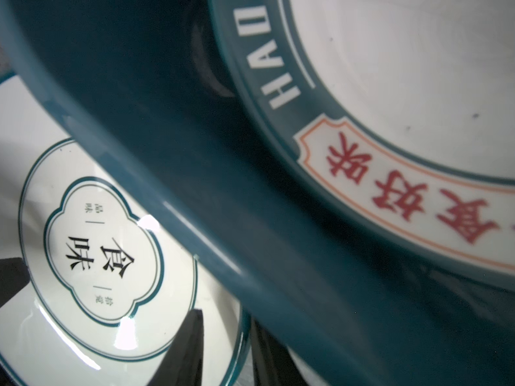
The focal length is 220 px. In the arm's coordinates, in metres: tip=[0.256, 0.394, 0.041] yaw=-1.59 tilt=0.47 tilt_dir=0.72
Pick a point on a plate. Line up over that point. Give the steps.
Plate: at (83, 331)
Where the gripper would land: (234, 294)
Gap right in the image ≈ -0.103 m
Gap up in the image ≈ -0.042 m
Image right, in the arm's axes = (cos(yaw), sin(yaw)) = (cos(-1.59), sin(-1.59)) = (-0.019, -1.000)
Image up, in the arm's axes = (-sin(yaw), cos(yaw)) = (1.000, -0.019)
Move = gap right * image right + gap up * image up = -0.103 * (-0.019, -1.000) + (-0.042) * (1.000, -0.019) = (-0.040, 0.104) m
New position = tip + move = (0.256, 0.394) + (-0.040, 0.104) = (0.216, 0.498) m
Length of the move = sqrt((-0.040)^2 + 0.104^2) = 0.111 m
Lined up already (within 0.02 m)? 0.111 >= 0.02, so no
